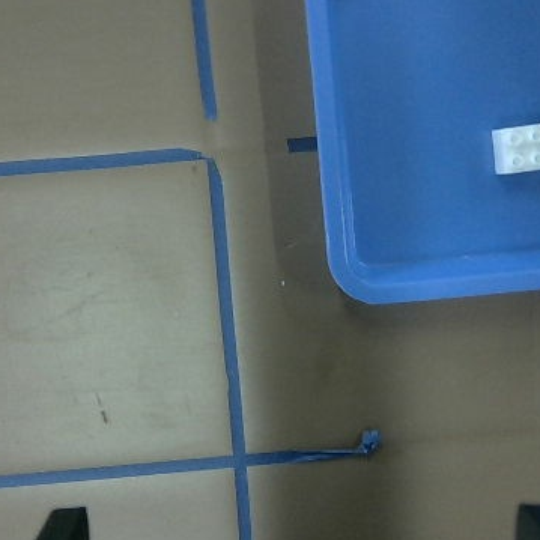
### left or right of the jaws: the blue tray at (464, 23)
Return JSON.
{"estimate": "right"}

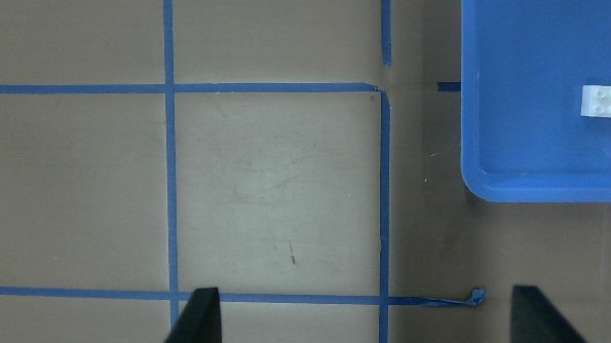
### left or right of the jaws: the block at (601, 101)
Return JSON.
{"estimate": "right"}

